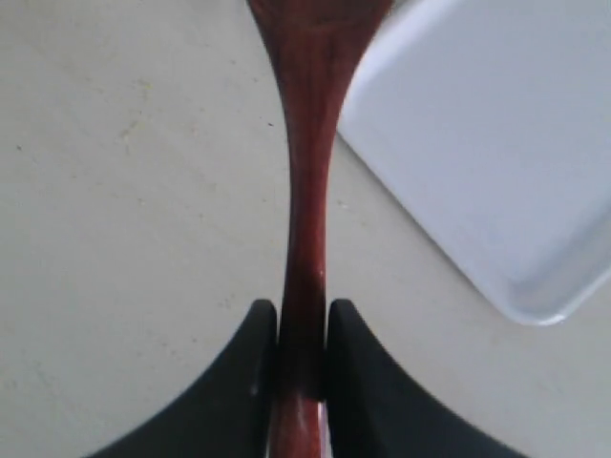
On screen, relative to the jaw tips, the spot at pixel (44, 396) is lower.
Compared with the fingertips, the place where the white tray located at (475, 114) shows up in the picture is higher.
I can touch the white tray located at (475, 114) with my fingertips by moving 103 millimeters to the right, 28 millimeters up and 174 millimeters forward.
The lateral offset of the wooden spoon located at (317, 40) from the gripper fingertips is 4 millimeters to the right.
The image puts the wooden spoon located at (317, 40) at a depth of 106 millimeters.
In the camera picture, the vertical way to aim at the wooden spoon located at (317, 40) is up.
